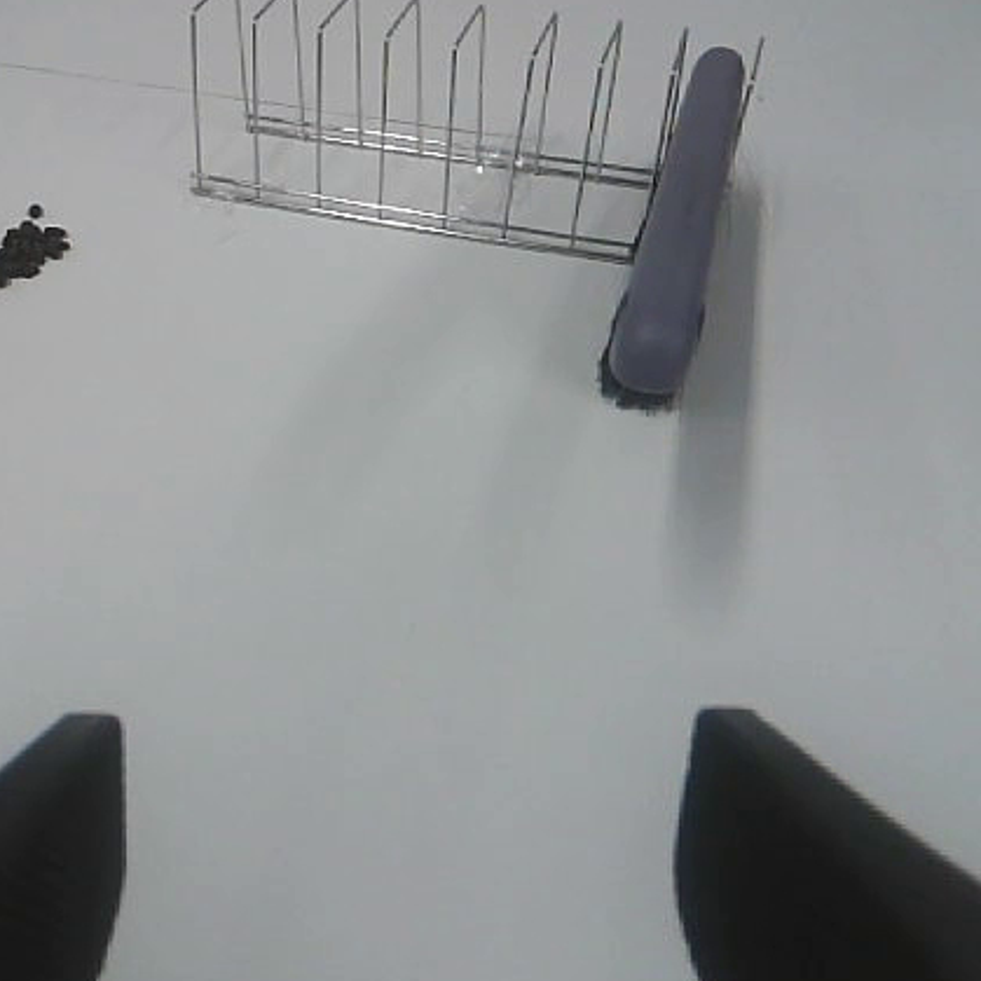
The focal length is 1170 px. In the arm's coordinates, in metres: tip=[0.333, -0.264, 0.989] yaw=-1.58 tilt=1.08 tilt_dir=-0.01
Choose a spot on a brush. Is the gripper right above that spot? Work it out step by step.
Brush: pixel (677, 214)
Going straight down, the gripper lands: below the image
Offset right in the image ≈ 0.126 m
Offset up in the image ≈ 0.357 m
Image right, in the arm's axes = (cos(yaw), sin(yaw)) = (cos(-1.58), sin(-1.58)) = (-0.009, -1.000)
Image up, in the arm's axes = (-sin(yaw), cos(yaw)) = (1.000, -0.009)
Move = offset right × image right + offset up × image up = 0.126 × (-0.009, -1.000) + 0.357 × (1.000, -0.009) = (0.356, -0.129) m
New position = tip + move = (0.333, -0.264) + (0.356, -0.129) = (0.689, -0.393) m
Distance to move = √(0.356² + (-0.129)²) = 0.379 m
Lined up (within 0.02 m)? 0.379 ≥ 0.02, so no
